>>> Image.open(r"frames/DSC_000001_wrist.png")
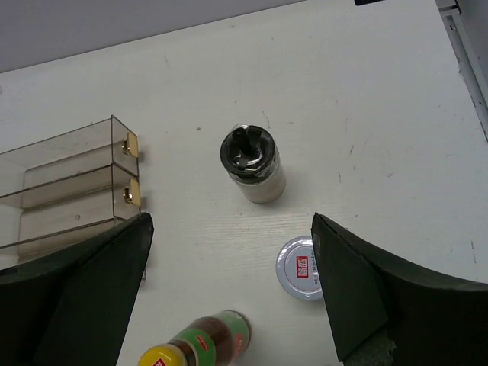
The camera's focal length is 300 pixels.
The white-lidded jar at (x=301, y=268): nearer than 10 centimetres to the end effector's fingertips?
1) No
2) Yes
1
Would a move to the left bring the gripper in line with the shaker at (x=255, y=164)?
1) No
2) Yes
1
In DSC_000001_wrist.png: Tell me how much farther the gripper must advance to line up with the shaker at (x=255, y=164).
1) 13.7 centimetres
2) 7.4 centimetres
1
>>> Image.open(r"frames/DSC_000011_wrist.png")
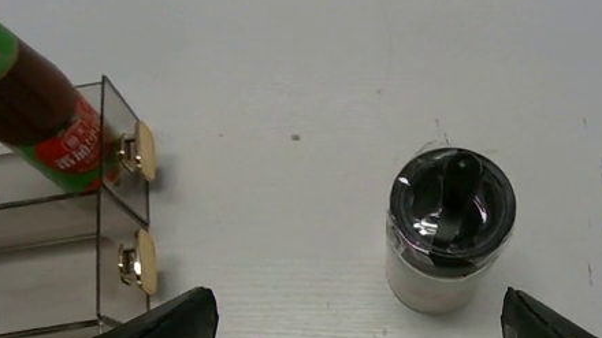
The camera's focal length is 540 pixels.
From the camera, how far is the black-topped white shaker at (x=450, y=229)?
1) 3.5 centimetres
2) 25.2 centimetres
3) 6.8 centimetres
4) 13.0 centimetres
2
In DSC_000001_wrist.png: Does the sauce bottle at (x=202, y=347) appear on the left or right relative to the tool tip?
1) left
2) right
1
